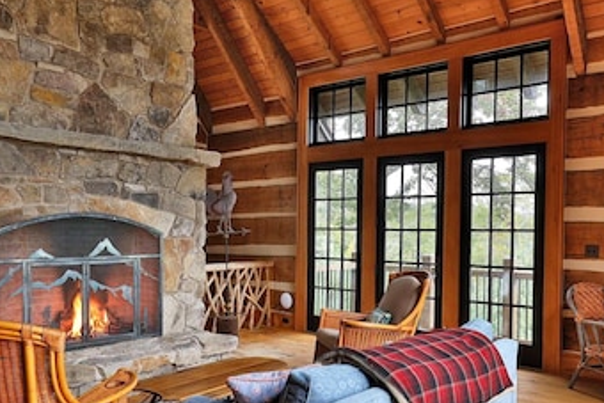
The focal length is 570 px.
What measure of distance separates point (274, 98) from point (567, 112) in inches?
146

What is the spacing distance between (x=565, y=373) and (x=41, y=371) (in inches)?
182

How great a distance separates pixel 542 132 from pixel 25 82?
438 centimetres

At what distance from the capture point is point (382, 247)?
652cm

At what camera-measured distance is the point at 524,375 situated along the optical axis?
200 inches

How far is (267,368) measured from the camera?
413cm

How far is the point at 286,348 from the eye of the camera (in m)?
6.09

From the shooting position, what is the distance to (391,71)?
653cm

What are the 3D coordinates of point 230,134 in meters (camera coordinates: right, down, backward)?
(-1.02, -0.95, -8.28)

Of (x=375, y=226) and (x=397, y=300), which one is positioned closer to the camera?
(x=397, y=300)

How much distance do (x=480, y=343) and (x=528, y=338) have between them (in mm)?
3079

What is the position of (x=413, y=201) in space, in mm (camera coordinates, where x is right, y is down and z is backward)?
(1225, 9, -6321)

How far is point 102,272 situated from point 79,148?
39.4 inches

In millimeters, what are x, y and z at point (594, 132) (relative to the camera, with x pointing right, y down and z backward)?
(2608, -610, -5137)

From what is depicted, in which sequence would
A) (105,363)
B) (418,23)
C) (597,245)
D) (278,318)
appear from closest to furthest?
(105,363) → (597,245) → (418,23) → (278,318)

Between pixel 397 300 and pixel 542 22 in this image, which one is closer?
pixel 397 300

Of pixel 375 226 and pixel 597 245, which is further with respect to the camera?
pixel 375 226

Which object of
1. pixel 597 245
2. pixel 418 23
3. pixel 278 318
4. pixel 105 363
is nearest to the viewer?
pixel 105 363

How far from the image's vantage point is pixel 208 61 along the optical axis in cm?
791

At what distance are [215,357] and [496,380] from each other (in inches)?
120

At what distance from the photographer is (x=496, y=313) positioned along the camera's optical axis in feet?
18.4

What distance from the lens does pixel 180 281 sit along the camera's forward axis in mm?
5104

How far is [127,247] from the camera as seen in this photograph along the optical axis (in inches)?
187
